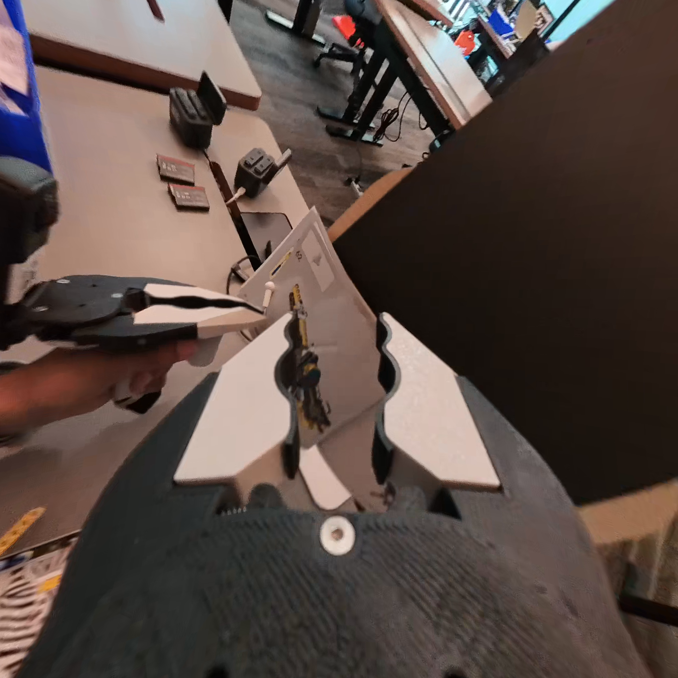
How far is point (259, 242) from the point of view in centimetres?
52.1

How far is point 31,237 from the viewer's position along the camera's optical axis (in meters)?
0.169

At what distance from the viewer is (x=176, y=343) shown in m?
0.227

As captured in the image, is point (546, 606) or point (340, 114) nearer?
point (546, 606)

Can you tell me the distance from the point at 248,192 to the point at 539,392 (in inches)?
22.10

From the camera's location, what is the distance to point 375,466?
0.083 metres

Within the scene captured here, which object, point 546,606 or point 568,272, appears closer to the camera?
point 546,606

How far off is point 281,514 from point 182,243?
1.624ft

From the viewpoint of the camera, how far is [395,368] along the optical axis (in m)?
0.097

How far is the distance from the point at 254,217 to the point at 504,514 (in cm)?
58.4

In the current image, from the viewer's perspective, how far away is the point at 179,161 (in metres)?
0.488

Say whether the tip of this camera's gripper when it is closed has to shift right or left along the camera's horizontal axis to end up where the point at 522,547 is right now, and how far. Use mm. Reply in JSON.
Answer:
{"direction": "right", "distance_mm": 33}

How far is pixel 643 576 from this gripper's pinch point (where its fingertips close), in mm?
3011

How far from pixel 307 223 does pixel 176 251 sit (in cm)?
28.1

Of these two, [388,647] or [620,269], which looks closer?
[388,647]

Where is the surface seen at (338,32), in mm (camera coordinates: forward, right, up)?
(2938, -5, 3167)

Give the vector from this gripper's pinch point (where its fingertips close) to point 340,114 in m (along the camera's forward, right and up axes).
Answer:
(2.048, 0.010, 1.719)

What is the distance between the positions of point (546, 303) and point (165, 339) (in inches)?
10.93

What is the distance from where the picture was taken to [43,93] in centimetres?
42.9

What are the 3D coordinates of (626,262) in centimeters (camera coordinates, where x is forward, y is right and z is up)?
(18.8, 19.0, 5.1)

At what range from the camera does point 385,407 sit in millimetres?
81

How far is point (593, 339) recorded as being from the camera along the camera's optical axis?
0.647ft

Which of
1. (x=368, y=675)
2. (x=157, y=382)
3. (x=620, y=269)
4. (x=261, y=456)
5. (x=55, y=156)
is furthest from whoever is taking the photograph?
(x=55, y=156)

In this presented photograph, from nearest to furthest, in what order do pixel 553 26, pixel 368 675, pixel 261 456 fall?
pixel 368 675
pixel 261 456
pixel 553 26

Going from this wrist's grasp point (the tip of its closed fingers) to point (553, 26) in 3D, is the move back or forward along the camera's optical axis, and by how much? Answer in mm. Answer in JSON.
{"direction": "forward", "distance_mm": 1941}

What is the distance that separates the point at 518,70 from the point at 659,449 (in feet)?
8.942

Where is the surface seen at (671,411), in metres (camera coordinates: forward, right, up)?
(0.190, 0.222, -0.048)
